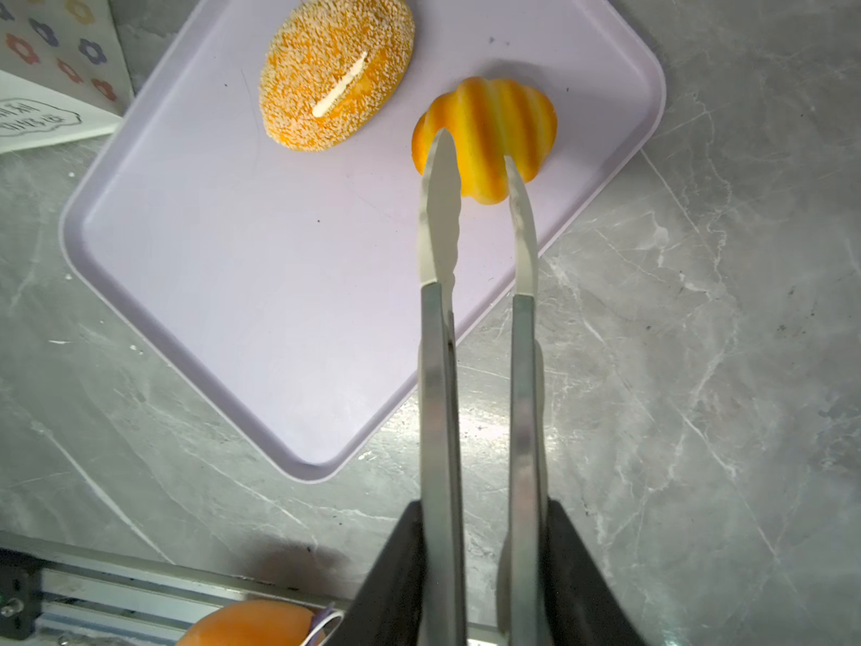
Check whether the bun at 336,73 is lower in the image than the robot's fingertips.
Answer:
No.
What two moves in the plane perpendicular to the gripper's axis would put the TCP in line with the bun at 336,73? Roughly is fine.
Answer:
Shift 8 cm left and 11 cm up.
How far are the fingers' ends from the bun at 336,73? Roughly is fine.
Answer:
About 22 cm straight-line.
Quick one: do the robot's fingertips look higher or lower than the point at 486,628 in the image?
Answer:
In the image, the robot's fingertips appear higher than the point at 486,628.
